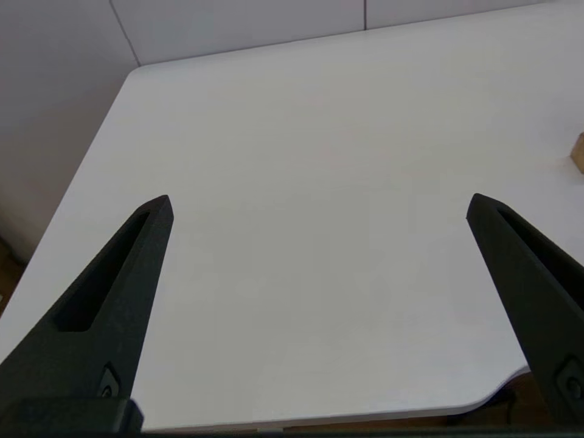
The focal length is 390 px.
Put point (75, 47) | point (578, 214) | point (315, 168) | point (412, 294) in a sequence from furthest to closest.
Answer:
point (75, 47) > point (315, 168) > point (578, 214) > point (412, 294)

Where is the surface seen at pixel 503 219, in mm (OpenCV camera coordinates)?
(58, 0, 107)

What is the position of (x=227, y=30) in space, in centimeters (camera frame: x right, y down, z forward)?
(-10.6, -31.0, 64.9)

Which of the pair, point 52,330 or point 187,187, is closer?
point 52,330

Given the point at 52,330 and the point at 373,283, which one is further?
the point at 373,283

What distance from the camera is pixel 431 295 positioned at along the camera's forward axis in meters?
0.32

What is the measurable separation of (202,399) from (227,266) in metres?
0.12

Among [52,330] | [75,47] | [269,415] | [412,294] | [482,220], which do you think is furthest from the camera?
[75,47]

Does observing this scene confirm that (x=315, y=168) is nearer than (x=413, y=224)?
No

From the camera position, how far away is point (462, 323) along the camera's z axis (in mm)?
297

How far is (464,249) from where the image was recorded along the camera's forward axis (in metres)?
0.34

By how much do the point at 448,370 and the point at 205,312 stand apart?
0.20 m

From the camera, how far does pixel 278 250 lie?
372 mm

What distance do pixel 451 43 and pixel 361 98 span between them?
191mm

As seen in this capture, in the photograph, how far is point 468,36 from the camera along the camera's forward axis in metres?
0.59

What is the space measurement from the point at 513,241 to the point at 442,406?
20.7 cm

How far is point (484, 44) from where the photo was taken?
0.57 m

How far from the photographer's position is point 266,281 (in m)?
0.35

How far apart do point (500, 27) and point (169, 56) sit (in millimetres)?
539

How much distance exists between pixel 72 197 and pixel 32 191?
59.2 centimetres

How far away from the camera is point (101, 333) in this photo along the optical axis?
75 millimetres

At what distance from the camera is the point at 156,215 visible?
11.0 cm

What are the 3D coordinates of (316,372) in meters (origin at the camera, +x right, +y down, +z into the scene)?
(0.018, 0.114, 0.289)
